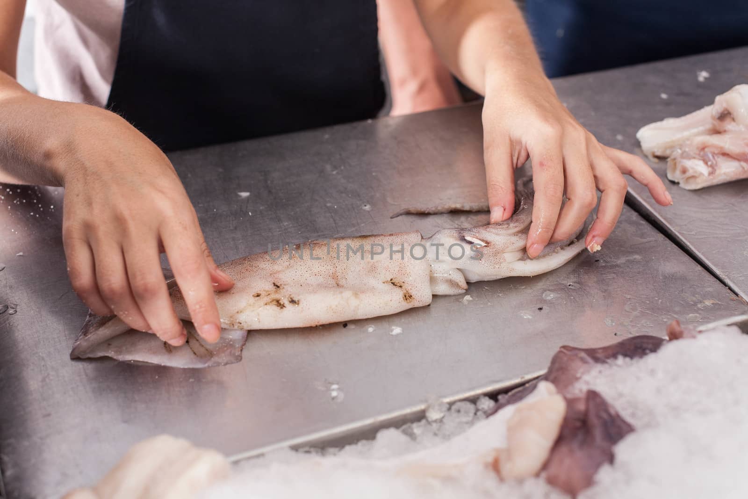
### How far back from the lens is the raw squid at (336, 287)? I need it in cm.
Close to 63.4 centimeters.

